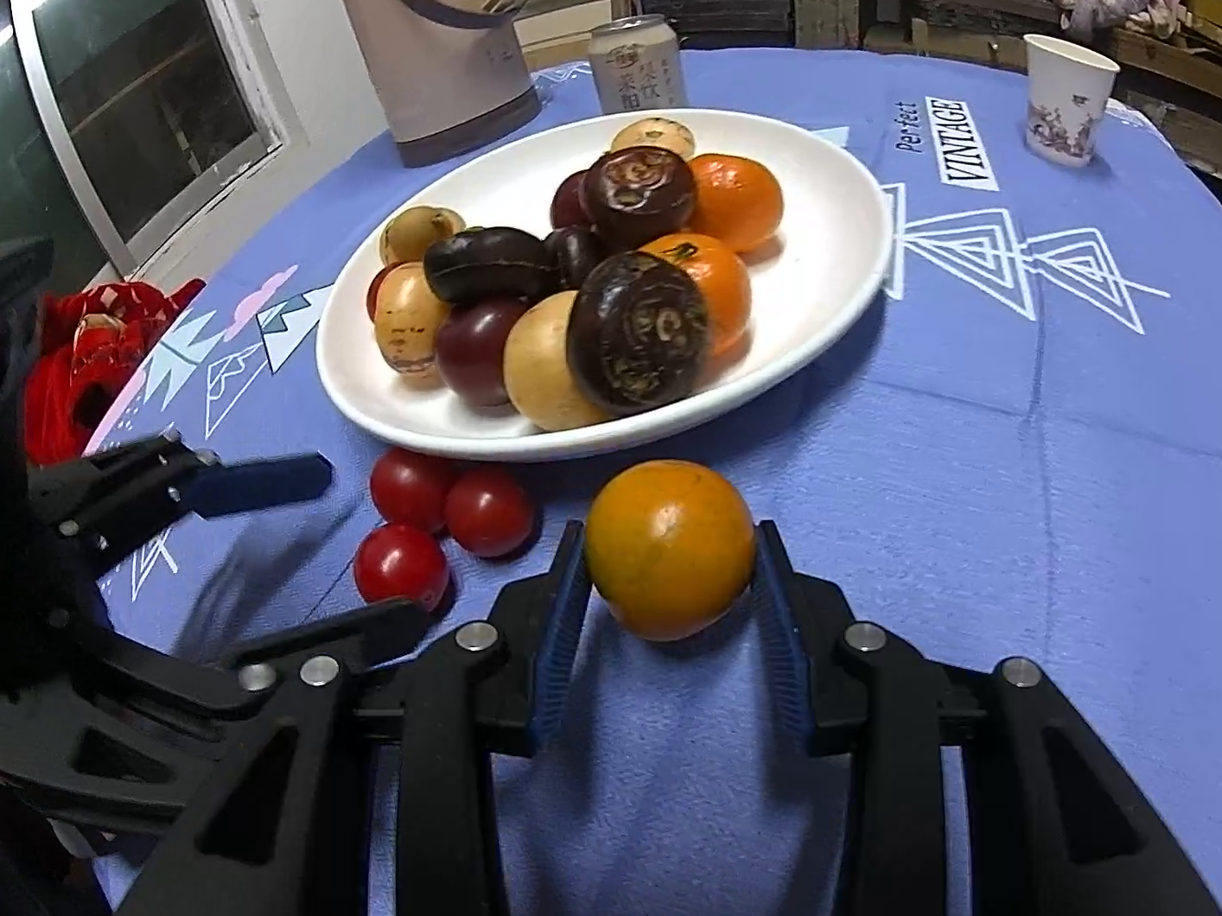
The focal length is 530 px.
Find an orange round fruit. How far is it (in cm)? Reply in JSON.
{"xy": [667, 550], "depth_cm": 9.8}
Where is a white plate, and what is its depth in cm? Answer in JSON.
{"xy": [849, 287], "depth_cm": 16.8}
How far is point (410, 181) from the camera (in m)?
0.414
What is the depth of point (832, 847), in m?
0.087
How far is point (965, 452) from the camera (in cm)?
15.0
